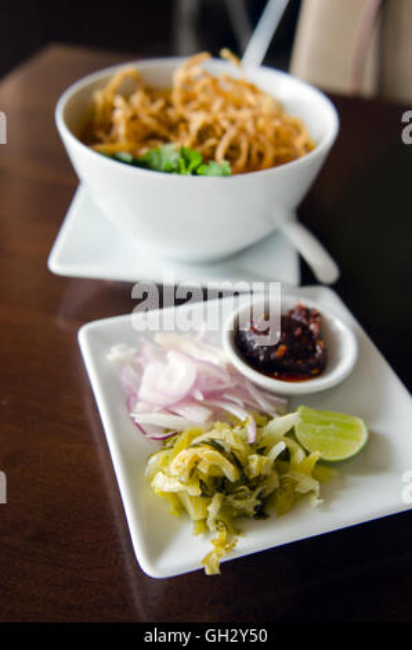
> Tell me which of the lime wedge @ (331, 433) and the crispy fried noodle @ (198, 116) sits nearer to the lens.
The lime wedge is the nearer one.
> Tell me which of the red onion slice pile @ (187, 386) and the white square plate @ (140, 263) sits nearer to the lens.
The red onion slice pile is the nearer one.
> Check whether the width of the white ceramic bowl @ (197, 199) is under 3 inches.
No.
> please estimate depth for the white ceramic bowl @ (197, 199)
49 centimeters from the camera.
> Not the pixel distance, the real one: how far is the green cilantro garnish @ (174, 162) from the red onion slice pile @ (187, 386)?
Straight line: 14 centimeters.
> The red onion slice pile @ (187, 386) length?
Approximately 9 centimeters.
